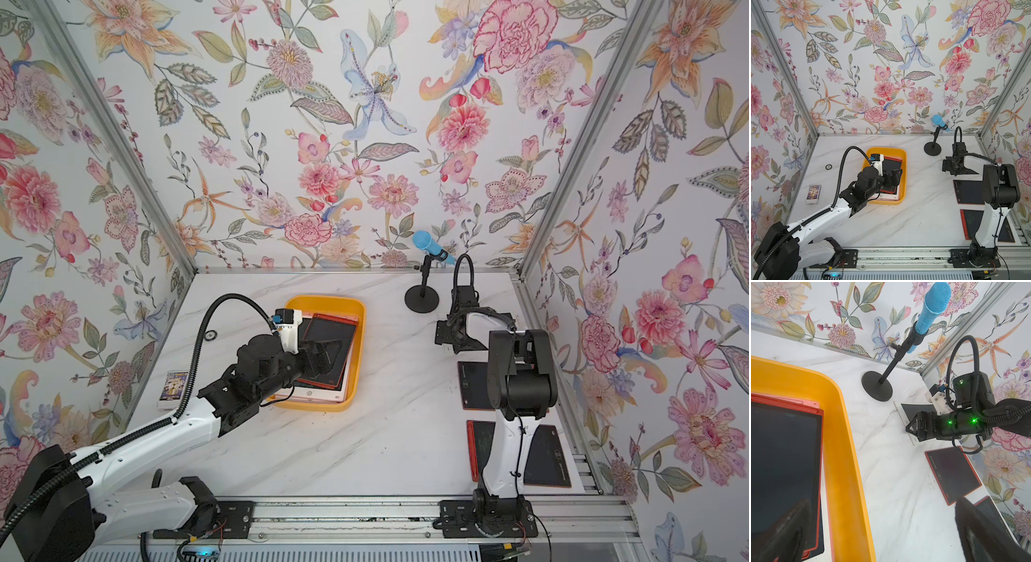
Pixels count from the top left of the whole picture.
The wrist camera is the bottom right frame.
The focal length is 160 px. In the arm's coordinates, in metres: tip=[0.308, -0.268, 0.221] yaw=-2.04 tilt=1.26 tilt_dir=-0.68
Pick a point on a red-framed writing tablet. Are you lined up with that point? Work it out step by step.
Red-framed writing tablet: pixel (758, 462)
Going straight down, the gripper lands at: (805, 543)
Error right in the image ≈ -0.095 m
Error up in the image ≈ 0.080 m
Image right, in the arm's axes = (cos(yaw), sin(yaw)) = (cos(-2.04), sin(-2.04)) = (-0.452, -0.892)
Image up, in the arm's axes = (-sin(yaw), cos(yaw)) = (0.892, -0.452)
Move = error right * image right + error up * image up = -0.095 * (-0.452, -0.892) + 0.080 * (0.892, -0.452) = (0.114, 0.049) m
New position = tip + move = (0.308, -0.268) + (0.114, 0.049) = (0.422, -0.219) m
Distance to move = sqrt(0.114^2 + 0.049^2) = 0.124 m
Lined up (within 0.02 m)? 0.124 >= 0.02, so no
